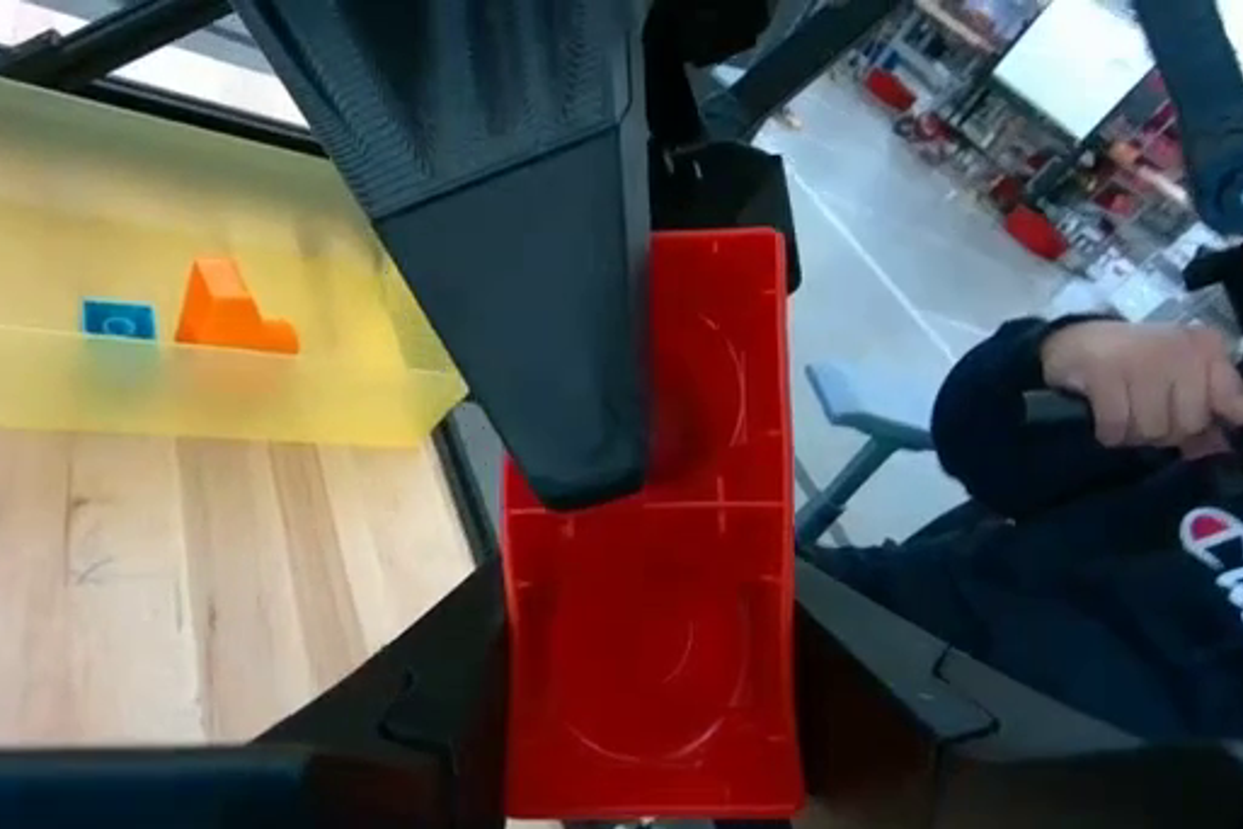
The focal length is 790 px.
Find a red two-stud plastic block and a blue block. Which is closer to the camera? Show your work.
Red two-stud plastic block: at (645, 578), depth ≈ 8.3 cm
Blue block: at (112, 316), depth ≈ 38.5 cm
Compare the depths: 8.3 < 38.5
Closer to the camera: red two-stud plastic block
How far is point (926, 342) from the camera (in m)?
3.175
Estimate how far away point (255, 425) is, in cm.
39.5
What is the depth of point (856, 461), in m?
1.054
